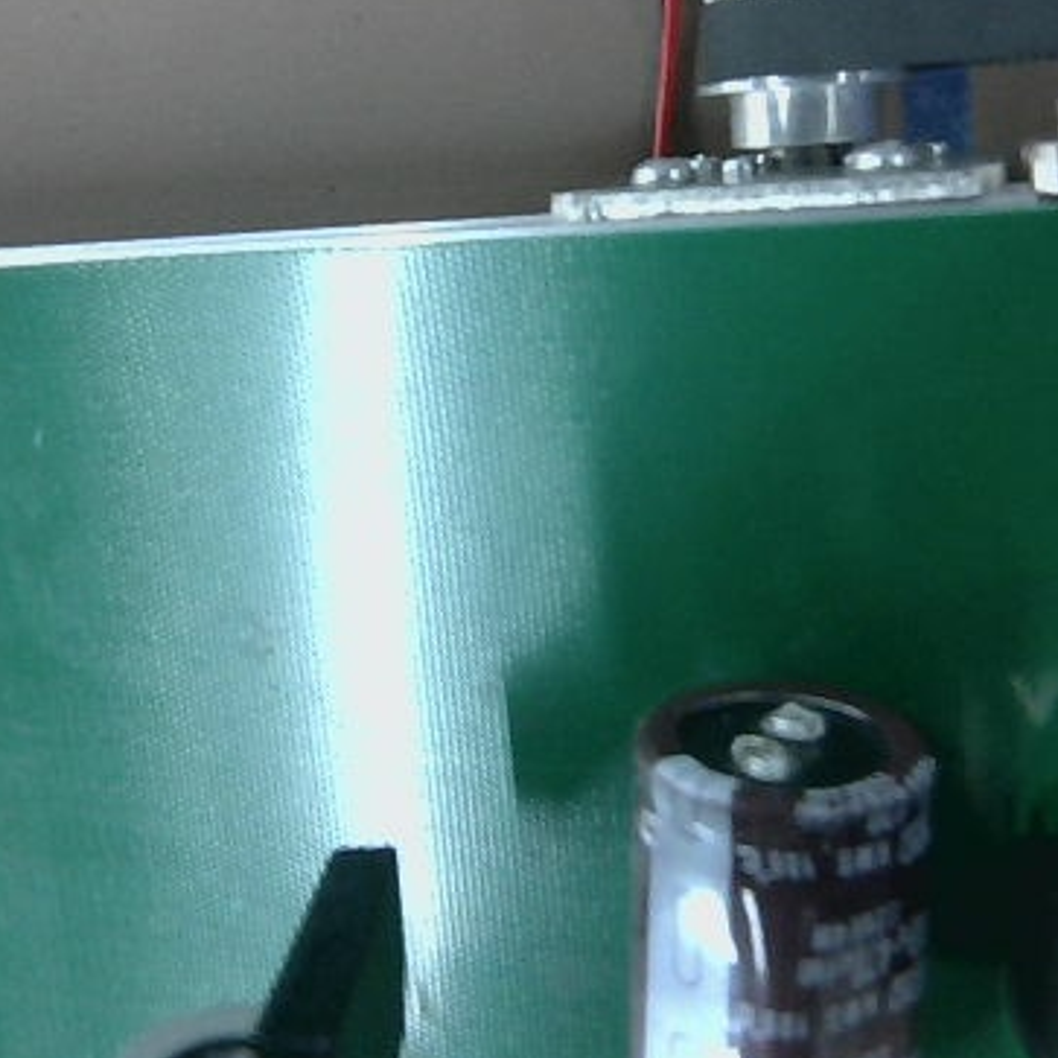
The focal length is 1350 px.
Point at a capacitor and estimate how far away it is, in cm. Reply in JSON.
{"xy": [782, 797], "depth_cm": 13.3}
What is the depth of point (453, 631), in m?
0.167
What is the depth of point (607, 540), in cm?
16.0
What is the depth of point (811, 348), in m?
0.149
